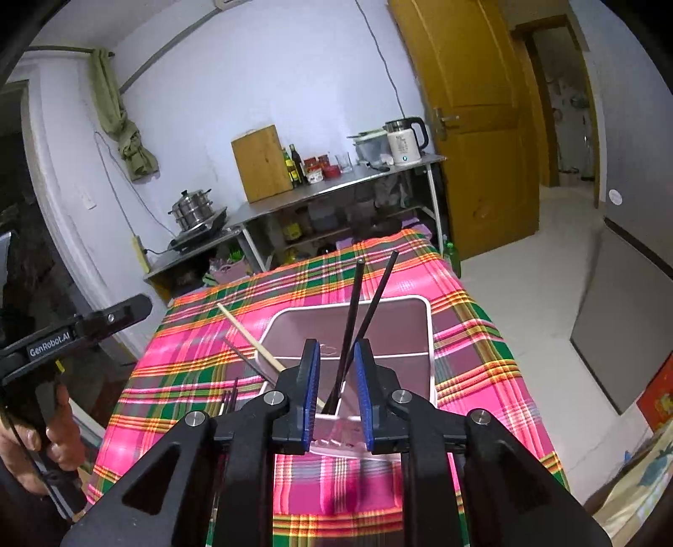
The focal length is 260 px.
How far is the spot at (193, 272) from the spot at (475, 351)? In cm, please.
about 159.4 cm
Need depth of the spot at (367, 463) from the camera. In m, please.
about 0.223 m
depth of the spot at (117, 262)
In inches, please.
about 41.9 in
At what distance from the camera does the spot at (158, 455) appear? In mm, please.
about 47 mm
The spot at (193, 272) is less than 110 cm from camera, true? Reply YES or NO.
NO
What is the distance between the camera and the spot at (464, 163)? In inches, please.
about 48.4 in
